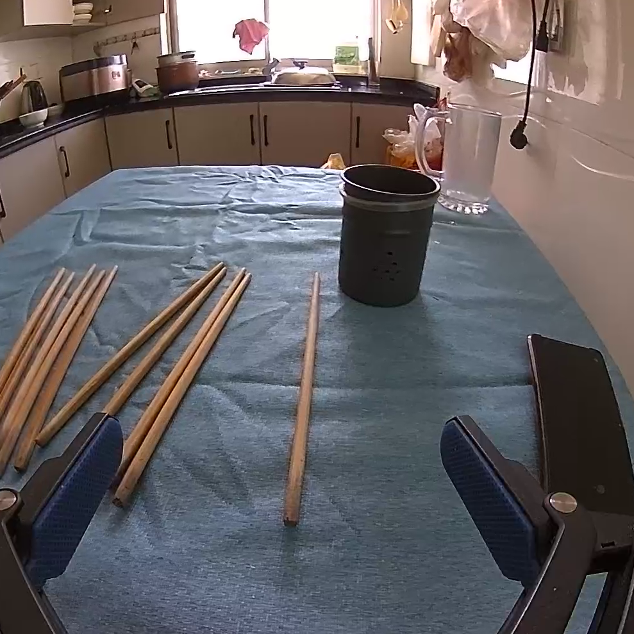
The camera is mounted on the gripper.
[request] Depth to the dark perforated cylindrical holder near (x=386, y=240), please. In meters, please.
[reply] I'd say 0.287 m.
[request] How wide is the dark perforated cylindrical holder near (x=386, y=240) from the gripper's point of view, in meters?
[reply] Something like 0.071 m.
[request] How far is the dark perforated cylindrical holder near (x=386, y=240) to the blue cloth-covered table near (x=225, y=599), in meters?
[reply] roughly 0.255 m
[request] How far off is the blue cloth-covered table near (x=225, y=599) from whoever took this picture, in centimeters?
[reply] Maybe 13.7 cm.
